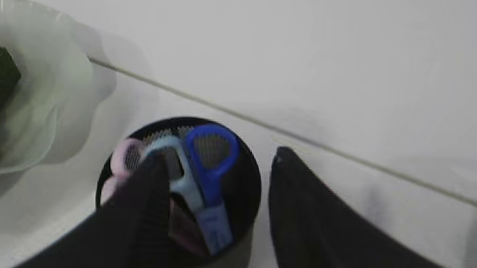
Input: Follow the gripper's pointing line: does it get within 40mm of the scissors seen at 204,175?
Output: no
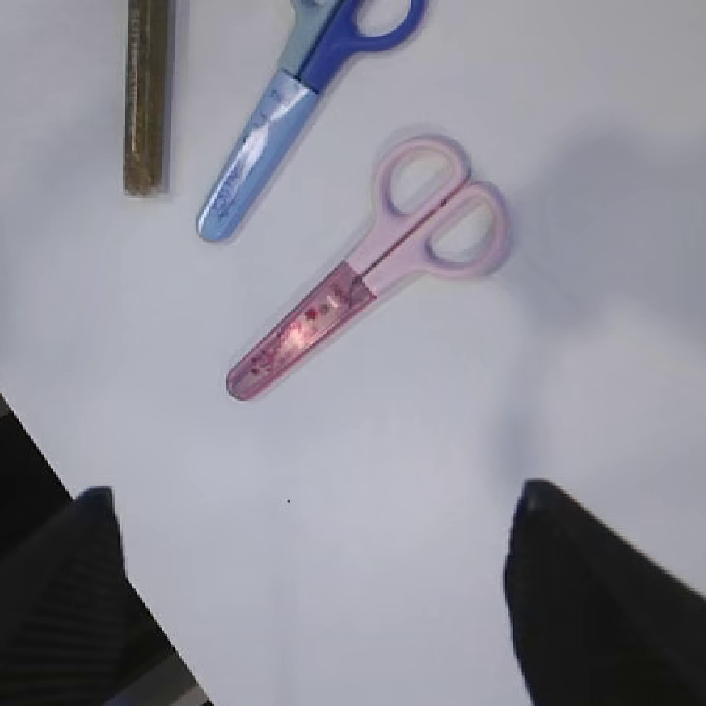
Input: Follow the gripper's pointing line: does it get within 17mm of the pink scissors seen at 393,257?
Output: no
